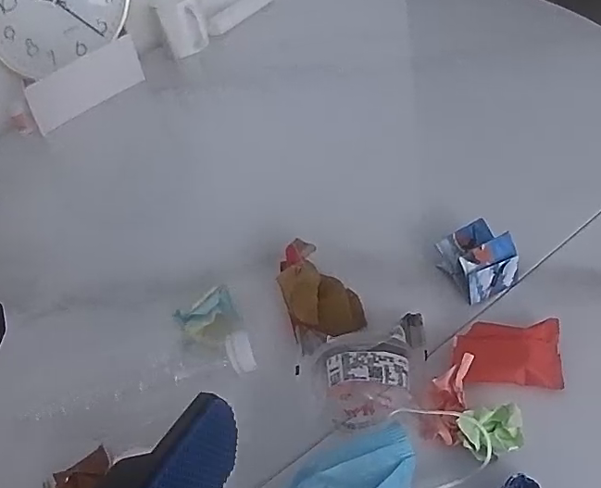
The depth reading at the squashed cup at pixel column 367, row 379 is 36 cm.
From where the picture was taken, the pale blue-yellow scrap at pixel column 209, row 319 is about 47 cm away.
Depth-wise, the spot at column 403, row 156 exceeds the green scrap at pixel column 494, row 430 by 25 cm.
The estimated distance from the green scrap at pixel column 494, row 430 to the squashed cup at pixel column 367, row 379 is 9 cm.
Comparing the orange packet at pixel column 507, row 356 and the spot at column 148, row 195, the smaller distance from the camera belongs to the orange packet at pixel column 507, row 356.
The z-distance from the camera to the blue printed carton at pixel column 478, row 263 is 43 cm.
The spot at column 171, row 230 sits 59 cm from the camera.
